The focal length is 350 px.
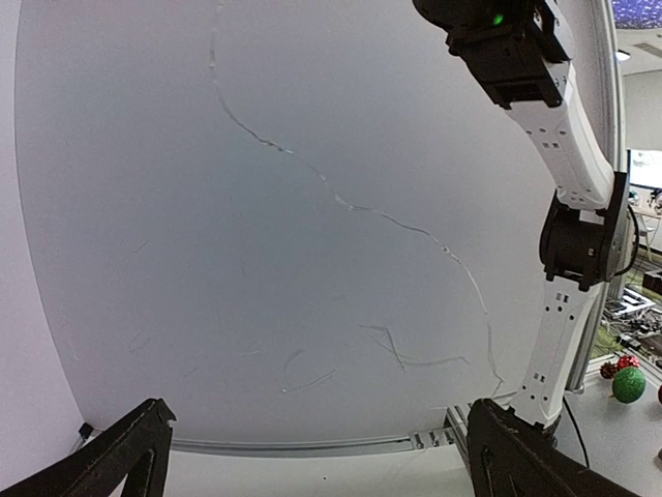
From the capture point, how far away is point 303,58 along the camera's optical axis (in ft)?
1.42

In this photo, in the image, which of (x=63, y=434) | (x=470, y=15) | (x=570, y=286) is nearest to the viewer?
(x=470, y=15)

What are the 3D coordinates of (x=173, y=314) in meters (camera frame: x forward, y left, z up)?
(0.517, 0.235, -0.113)

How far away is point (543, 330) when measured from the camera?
1.166ft

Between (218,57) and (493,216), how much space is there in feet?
1.54

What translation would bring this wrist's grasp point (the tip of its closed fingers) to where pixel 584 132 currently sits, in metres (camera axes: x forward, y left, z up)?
(0.147, -0.233, 0.150)

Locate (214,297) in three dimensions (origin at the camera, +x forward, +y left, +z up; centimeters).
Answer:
(51.3, 16.2, -8.3)

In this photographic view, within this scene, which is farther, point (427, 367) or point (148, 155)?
point (427, 367)

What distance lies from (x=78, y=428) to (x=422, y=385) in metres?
0.70

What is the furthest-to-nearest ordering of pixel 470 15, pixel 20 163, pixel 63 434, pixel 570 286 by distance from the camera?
pixel 63 434, pixel 20 163, pixel 570 286, pixel 470 15

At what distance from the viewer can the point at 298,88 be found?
17.49 inches

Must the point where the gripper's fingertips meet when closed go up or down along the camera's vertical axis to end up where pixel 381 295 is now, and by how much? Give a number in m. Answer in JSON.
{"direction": "down", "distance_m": 0.027}

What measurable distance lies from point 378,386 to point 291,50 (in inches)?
21.52

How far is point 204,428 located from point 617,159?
0.91 metres

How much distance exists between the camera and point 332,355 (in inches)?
21.60

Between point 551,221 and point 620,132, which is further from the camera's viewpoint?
point 620,132

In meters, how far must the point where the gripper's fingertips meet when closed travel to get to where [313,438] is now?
0.59

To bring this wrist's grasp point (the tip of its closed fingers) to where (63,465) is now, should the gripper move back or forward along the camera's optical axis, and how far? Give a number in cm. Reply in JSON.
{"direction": "back", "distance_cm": 4.2}

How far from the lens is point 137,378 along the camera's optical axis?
1.788 feet

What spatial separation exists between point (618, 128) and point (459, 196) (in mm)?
359

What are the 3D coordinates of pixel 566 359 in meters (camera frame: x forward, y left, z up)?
(0.331, -0.289, -0.138)

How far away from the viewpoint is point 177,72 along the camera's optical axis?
1.401ft

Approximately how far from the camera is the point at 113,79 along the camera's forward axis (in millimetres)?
420

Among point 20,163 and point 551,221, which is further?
point 20,163

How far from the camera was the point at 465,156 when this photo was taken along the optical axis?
480mm

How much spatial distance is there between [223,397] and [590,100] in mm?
839

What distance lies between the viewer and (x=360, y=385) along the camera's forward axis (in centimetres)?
56.7
